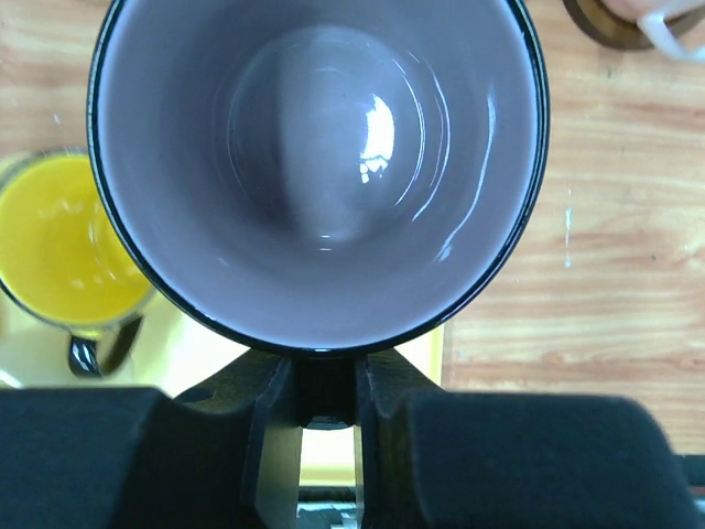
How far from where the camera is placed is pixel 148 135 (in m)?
0.095

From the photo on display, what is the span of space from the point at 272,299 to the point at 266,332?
0.50 inches

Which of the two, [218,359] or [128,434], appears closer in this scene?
[128,434]

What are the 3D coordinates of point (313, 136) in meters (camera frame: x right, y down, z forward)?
(-0.011, -0.038, 0.130)

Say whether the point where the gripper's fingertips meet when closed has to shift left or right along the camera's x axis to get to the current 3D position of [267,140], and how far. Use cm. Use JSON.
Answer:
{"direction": "left", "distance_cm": 1.8}

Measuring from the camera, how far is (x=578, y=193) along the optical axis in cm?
30.3

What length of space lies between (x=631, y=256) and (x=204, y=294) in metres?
0.322

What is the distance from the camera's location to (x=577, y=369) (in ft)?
1.034

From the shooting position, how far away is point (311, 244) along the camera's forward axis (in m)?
0.129

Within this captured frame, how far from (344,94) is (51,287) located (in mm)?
198

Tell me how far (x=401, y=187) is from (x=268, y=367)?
0.068 meters

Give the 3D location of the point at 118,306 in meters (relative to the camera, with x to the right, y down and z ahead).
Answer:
(-0.120, 0.024, 0.222)

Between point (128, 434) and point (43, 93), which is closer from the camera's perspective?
point (128, 434)

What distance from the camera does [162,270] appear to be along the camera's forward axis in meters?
0.088

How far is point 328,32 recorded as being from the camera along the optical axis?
122 millimetres

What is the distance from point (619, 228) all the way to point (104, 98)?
1.085 ft

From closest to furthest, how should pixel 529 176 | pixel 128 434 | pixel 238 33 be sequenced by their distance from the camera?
pixel 128 434 → pixel 529 176 → pixel 238 33

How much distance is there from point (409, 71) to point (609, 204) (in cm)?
25.1

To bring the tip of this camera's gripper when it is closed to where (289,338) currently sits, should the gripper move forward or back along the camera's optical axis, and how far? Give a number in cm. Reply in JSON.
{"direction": "back", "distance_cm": 5.7}

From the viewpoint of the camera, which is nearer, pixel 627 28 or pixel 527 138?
pixel 527 138

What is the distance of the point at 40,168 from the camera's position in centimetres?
20.4

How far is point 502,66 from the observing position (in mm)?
92

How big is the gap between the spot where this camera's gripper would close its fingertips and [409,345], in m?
0.166

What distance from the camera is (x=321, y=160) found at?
132mm

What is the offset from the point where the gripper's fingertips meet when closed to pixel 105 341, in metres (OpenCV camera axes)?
(-0.127, 0.024, 0.082)

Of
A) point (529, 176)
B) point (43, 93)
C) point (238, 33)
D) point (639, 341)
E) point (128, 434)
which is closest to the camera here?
point (128, 434)

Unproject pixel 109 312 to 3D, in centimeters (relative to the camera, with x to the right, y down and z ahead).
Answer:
(-12.4, 2.6, 21.9)
